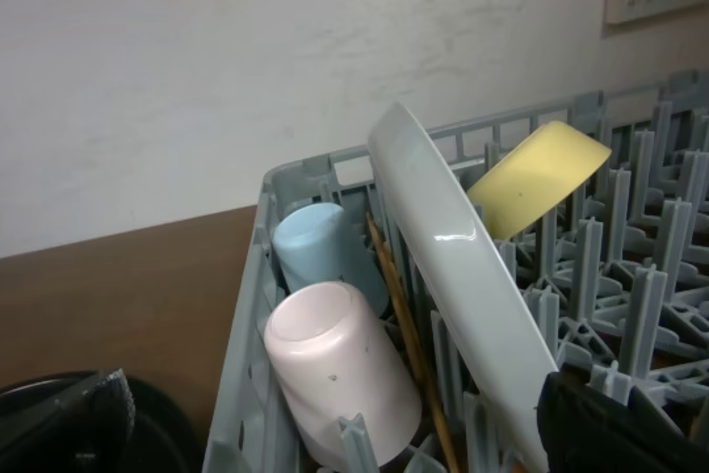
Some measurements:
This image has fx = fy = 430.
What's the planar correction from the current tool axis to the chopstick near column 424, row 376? 5.7 centimeters to the right; 12.1 centimeters down
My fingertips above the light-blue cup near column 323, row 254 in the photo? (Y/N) N
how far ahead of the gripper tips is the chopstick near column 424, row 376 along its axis Around 13.6 centimeters
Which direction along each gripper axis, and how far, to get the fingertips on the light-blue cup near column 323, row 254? 0.7 centimeters to the left; 6.4 centimeters down; 19.3 centimeters forward
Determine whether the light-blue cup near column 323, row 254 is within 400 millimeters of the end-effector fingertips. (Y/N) Y
